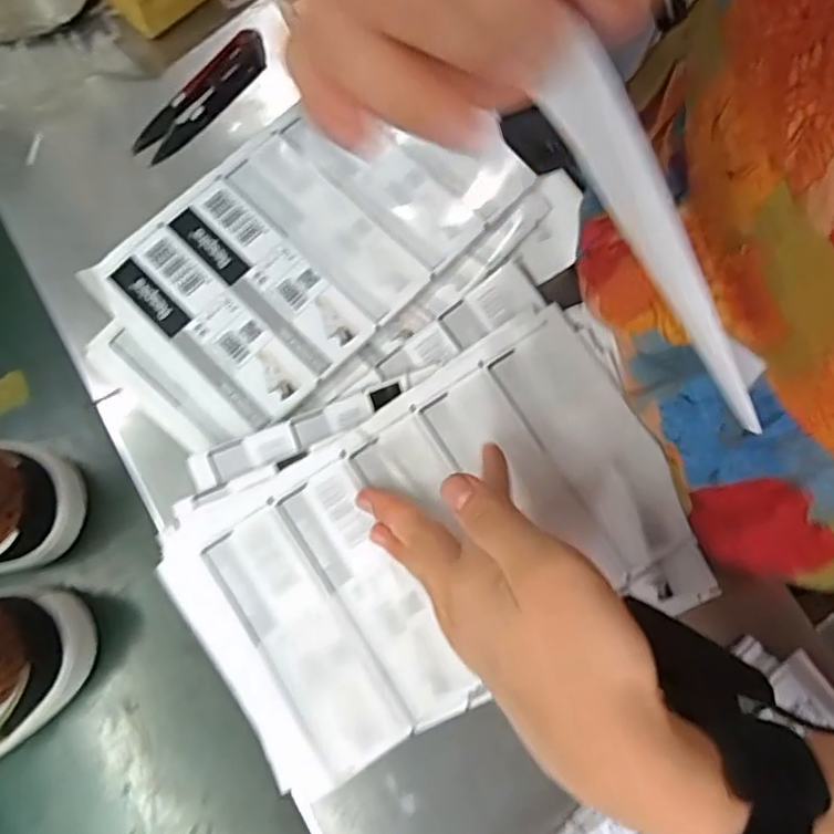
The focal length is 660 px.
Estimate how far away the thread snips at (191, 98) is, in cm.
39.5
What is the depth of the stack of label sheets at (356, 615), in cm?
33.2
